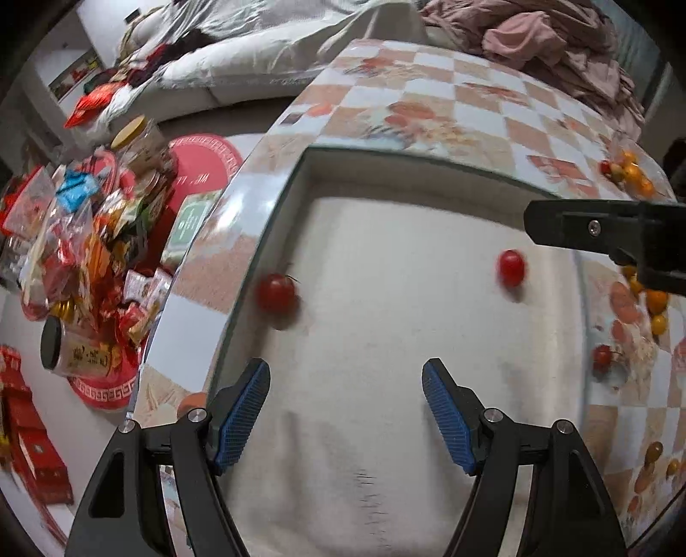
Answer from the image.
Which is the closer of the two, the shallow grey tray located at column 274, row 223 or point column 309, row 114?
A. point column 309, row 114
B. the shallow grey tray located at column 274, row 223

B

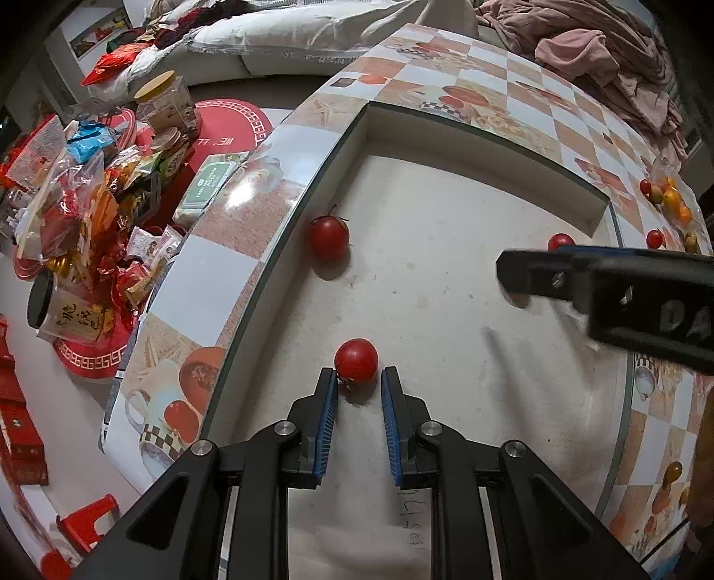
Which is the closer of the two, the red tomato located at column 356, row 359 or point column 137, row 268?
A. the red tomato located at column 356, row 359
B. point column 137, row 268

A

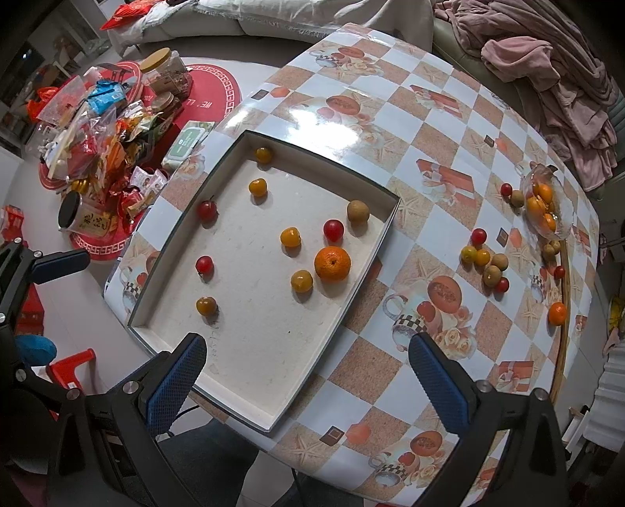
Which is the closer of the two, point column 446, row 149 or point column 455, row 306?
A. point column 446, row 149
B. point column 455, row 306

B

